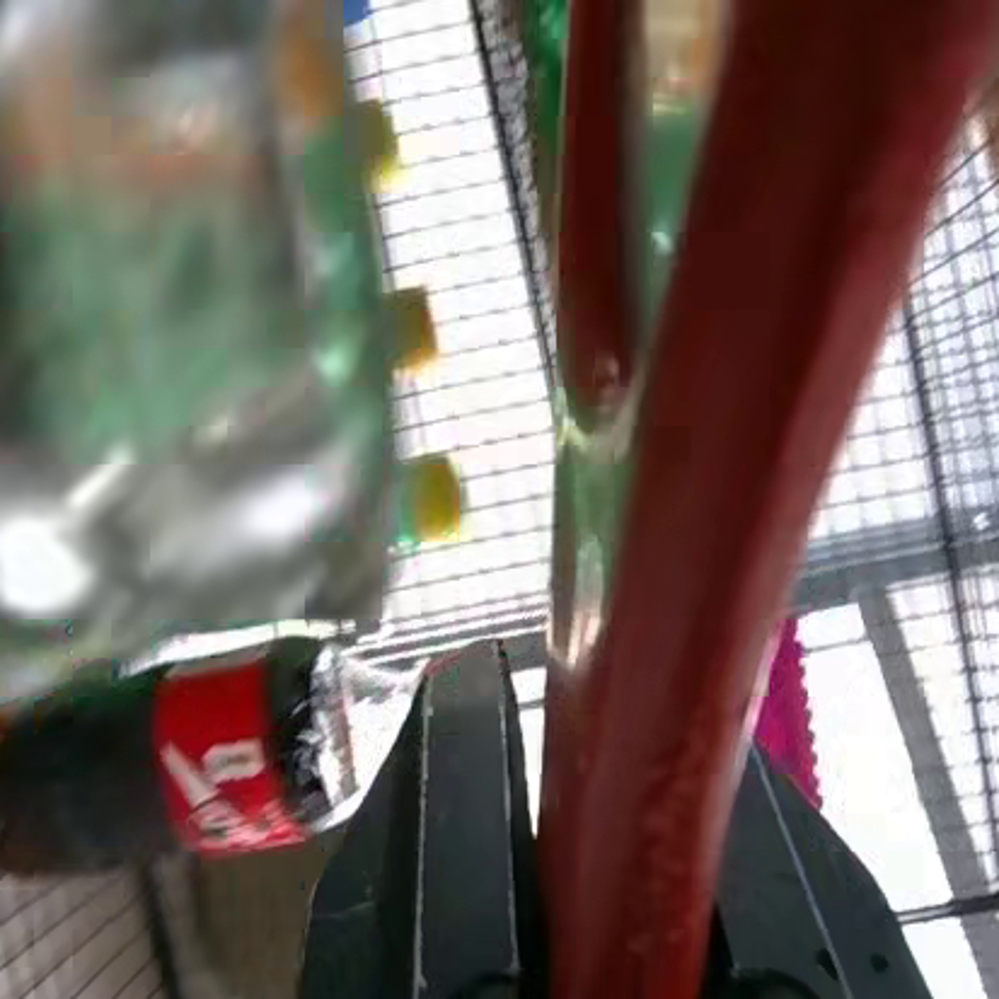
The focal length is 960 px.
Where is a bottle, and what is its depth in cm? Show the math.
Position in the image: (243, 751)
Edges: (177, 662), (206, 854)
Size in pixels = sqrt((206 - 177)^2 + (854 - 662)^2) = 194 px
Physical size ≈ 5.5 cm
Depth = focal length * physical size / size in pixels = 960 * 5.5 / 194 = 27.2 cm
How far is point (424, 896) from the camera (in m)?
0.065
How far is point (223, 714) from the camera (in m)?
0.263
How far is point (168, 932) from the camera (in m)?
0.384
